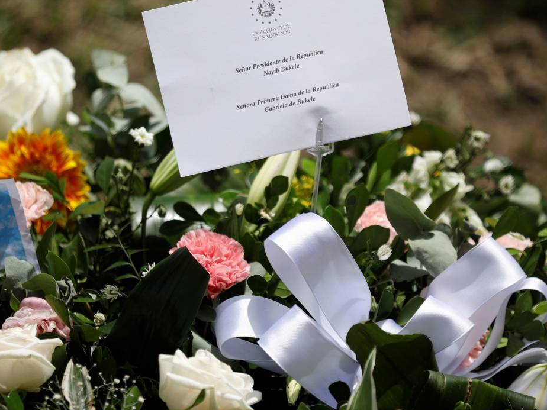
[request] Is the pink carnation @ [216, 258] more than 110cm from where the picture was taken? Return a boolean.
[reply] False
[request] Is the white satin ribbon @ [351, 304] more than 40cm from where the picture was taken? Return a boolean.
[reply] True
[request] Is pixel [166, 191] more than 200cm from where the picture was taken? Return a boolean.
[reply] False
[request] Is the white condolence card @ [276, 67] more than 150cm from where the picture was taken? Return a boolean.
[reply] False
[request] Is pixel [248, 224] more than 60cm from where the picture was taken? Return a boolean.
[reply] True
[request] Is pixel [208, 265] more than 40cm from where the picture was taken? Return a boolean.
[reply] True
